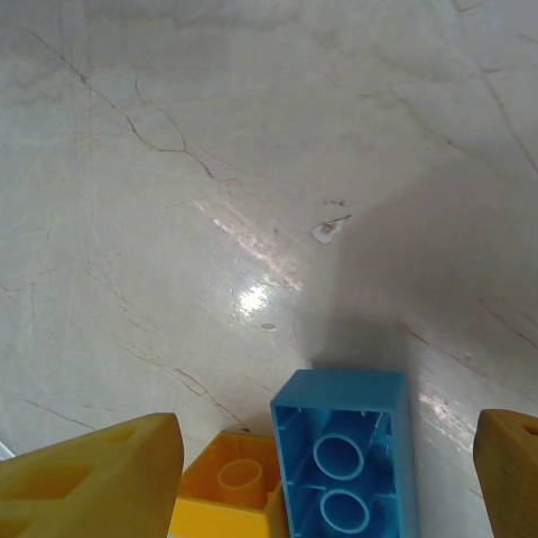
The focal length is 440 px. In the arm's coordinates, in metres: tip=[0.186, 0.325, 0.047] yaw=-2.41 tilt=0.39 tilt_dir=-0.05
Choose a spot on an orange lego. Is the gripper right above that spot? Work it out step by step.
Orange lego: pixel (228, 495)
Where the gripper would land: (345, 399)
Error right in the picture ≈ -0.032 m
Error up in the picture ≈ -0.031 m
Picture right, in the arm's axes = (cos(yaw), sin(yaw)) = (cos(-2.41), sin(-2.41)) = (-0.744, -0.668)
Picture up, in the arm's axes = (-sin(yaw), cos(yaw)) = (0.668, -0.744)
Move = error right × picture right + error up × picture up = -0.032 × (-0.744, -0.668) + (-0.031) × (0.668, -0.744) = (0.003, 0.044) m
New position = tip + move = (0.186, 0.325) + (0.003, 0.044) = (0.189, 0.369) m
Distance to move = √(0.003² + 0.044²) = 0.044 m
Lined up (within 0.02 m)? 0.044 ≥ 0.02, so no
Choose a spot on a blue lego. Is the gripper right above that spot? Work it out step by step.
Blue lego: pixel (345, 465)
Where the gripper would land: (345, 399)
Error right in the picture ≈ 0.001 m
Error up in the picture ≈ -0.017 m
Picture right, in the arm's axes = (cos(yaw), sin(yaw)) = (cos(-2.41), sin(-2.41)) = (-0.744, -0.668)
Picture up, in the arm's axes = (-sin(yaw), cos(yaw)) = (0.668, -0.744)
Move = error right × picture right + error up × picture up = 0.001 × (-0.744, -0.668) + (-0.017) × (0.668, -0.744) = (-0.012, 0.012) m
New position = tip + move = (0.186, 0.325) + (-0.012, 0.012) = (0.174, 0.337) m
Distance to move = √((-0.012)² + 0.012²) = 0.017 m
Lined up (within 0.02 m)? 0.017 < 0.02, so yes
